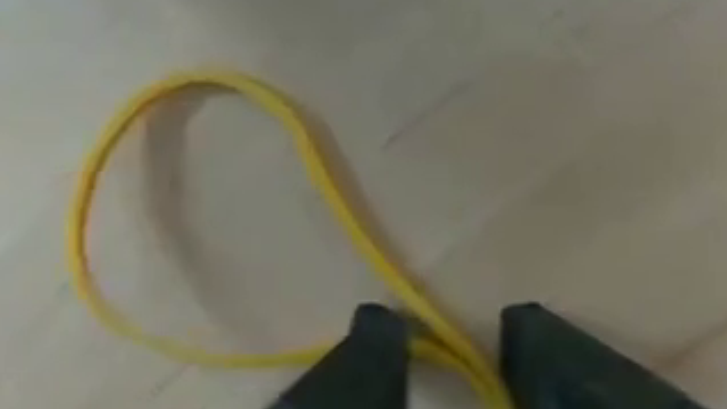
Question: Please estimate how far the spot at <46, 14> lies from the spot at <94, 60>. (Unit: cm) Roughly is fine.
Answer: around 1 centimetre

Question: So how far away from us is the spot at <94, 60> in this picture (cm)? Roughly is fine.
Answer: around 11 centimetres

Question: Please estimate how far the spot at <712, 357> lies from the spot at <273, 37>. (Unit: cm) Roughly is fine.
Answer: around 8 centimetres

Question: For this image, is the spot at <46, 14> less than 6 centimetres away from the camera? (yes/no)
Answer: no

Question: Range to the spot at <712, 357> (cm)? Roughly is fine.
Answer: around 10 centimetres

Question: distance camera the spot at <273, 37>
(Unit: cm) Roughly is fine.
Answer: around 10 centimetres

